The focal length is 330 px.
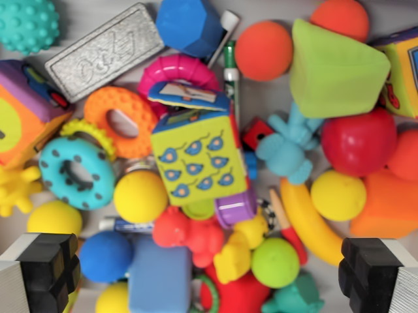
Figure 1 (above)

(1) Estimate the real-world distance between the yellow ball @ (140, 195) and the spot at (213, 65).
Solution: About 17.3 cm.
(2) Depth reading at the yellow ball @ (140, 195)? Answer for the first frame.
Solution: About 37.0 cm.
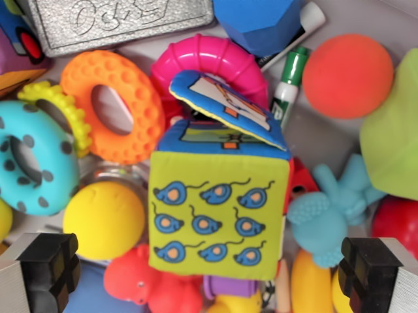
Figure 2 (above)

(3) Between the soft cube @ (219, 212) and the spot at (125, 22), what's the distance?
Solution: About 15.4 cm.
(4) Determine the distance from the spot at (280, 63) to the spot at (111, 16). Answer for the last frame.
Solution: About 13.2 cm.
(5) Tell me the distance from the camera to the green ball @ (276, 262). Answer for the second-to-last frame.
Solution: About 40.9 cm.
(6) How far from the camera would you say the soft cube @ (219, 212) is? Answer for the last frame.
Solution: About 18.1 cm.
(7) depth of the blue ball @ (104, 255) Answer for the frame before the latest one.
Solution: About 39.4 cm.
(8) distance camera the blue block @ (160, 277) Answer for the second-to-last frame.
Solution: About 41.5 cm.
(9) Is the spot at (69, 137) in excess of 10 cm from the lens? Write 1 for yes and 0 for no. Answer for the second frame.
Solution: 1
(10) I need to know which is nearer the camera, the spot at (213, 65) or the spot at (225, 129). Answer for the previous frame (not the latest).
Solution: The spot at (225, 129).
